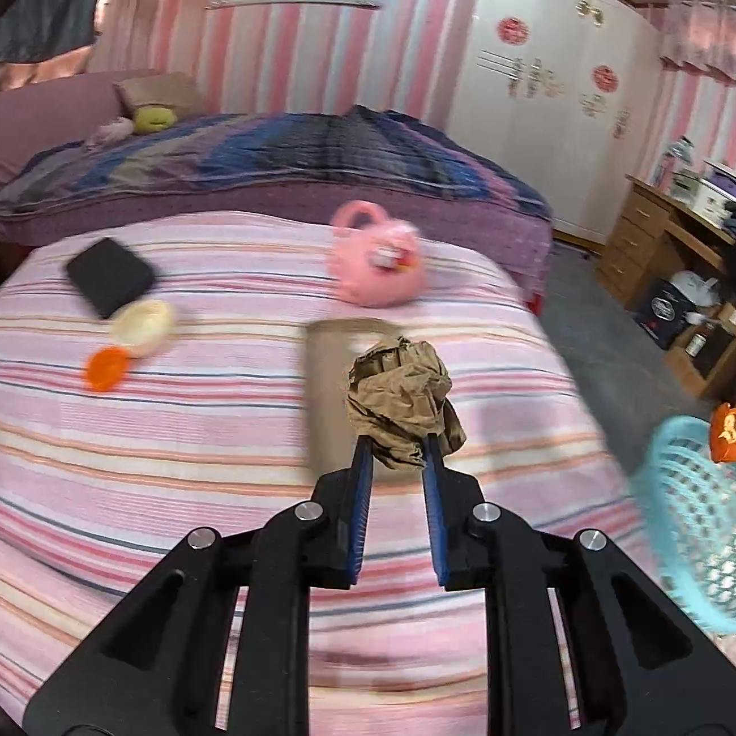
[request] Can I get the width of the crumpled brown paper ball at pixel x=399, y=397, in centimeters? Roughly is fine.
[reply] 4 cm
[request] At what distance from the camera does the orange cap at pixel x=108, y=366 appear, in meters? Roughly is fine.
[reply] 0.21 m
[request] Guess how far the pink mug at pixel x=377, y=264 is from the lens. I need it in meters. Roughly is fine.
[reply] 0.29 m
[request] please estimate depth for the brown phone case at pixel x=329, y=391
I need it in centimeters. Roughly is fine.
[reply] 24 cm
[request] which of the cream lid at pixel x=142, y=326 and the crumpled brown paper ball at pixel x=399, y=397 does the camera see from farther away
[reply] the cream lid
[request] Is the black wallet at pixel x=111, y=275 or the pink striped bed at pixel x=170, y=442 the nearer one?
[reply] the pink striped bed
